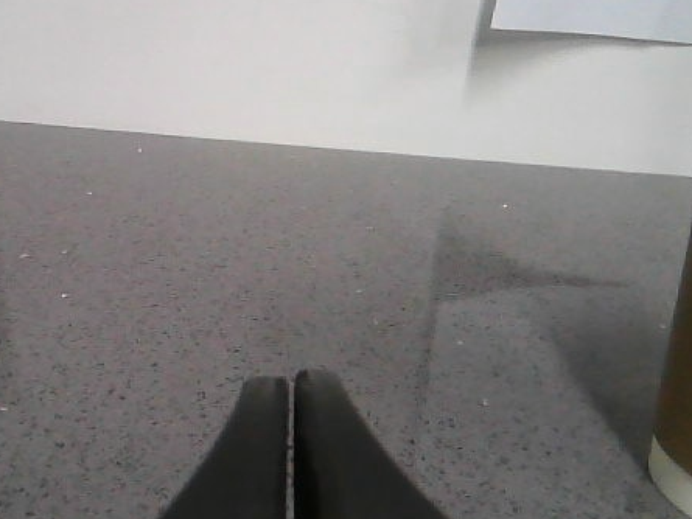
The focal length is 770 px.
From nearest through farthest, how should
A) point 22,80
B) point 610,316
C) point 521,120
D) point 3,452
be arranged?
point 3,452 → point 610,316 → point 22,80 → point 521,120

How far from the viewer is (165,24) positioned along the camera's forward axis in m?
0.632

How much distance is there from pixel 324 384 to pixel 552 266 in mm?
410

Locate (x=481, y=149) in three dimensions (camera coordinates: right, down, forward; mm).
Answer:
(121, -99, 703)

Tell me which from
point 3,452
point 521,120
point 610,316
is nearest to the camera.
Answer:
point 3,452

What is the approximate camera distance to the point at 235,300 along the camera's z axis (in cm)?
40.2

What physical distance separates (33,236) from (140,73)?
0.252m

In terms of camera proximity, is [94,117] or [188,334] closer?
[188,334]

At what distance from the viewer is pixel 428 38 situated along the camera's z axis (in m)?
0.656

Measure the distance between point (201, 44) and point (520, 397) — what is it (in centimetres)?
42.7

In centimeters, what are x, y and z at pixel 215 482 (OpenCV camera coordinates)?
(-1.4, 2.5, 8.5)

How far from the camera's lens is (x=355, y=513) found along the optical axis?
8.0cm

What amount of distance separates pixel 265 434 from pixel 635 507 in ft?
0.790

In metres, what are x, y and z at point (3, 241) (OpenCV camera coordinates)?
(-0.199, -0.010, 0.434)

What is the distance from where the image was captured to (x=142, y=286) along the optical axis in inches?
15.90

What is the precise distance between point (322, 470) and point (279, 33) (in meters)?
0.598

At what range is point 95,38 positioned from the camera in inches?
24.87

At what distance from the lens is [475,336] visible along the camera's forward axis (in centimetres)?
40.2

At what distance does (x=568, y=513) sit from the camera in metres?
0.289

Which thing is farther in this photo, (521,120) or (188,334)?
(521,120)

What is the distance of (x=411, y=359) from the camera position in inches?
14.63

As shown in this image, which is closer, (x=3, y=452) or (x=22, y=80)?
(x=3, y=452)

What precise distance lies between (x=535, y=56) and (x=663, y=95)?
120mm
